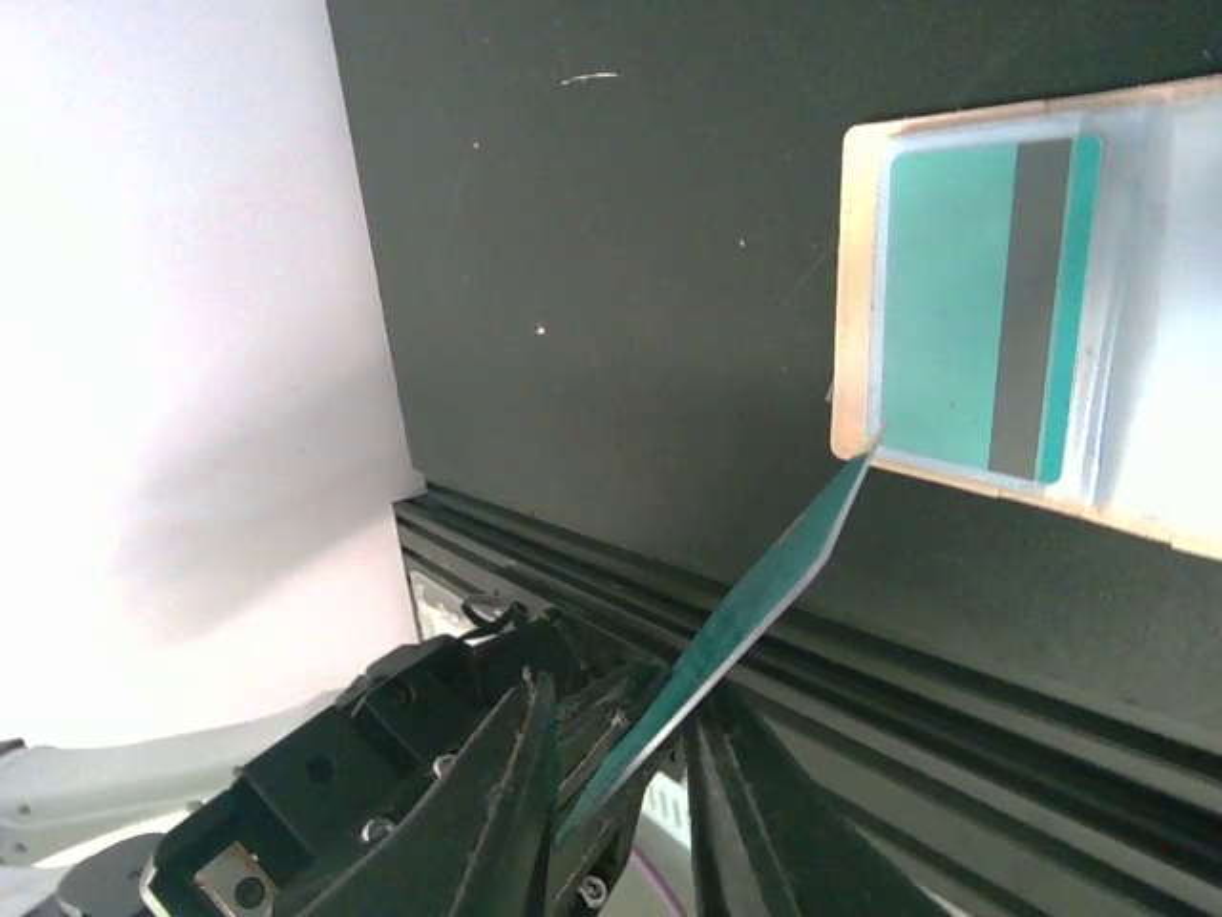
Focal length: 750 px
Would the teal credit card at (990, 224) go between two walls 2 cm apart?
Nope.
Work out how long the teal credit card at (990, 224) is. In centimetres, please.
8.6 cm.
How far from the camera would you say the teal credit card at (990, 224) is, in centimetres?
19.3 cm.
